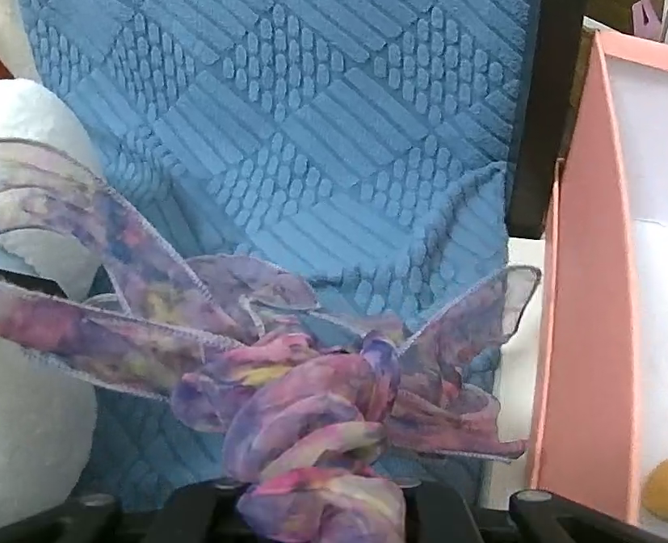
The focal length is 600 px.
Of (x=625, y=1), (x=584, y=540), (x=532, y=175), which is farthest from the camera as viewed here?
(x=625, y=1)

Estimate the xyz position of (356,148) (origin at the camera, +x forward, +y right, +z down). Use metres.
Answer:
(0.302, 0.012, -0.063)

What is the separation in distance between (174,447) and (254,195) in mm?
139

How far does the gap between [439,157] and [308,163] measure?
2.69 inches

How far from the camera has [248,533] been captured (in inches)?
3.48

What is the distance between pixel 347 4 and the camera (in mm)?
268

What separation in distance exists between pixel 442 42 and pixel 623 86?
91 millimetres

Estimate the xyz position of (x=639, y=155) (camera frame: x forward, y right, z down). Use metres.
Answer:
(0.281, 0.159, -0.064)

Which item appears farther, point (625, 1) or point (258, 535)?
point (625, 1)

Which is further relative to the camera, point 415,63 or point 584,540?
point 415,63

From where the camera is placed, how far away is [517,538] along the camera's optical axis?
0.274 feet

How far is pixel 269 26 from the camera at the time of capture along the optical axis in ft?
0.898

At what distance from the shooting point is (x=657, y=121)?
26.3cm

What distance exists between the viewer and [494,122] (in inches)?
11.46

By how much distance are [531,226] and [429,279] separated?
0.198 ft

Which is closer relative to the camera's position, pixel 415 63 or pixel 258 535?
pixel 258 535

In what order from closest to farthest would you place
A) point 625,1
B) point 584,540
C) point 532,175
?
1. point 584,540
2. point 532,175
3. point 625,1

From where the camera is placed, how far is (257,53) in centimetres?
28.2

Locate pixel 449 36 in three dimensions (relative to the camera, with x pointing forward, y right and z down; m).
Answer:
(0.270, 0.056, -0.114)

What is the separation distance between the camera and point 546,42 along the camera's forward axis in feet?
0.775

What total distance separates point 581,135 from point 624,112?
0.141ft

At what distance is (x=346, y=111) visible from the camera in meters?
0.292

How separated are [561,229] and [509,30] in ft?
0.323
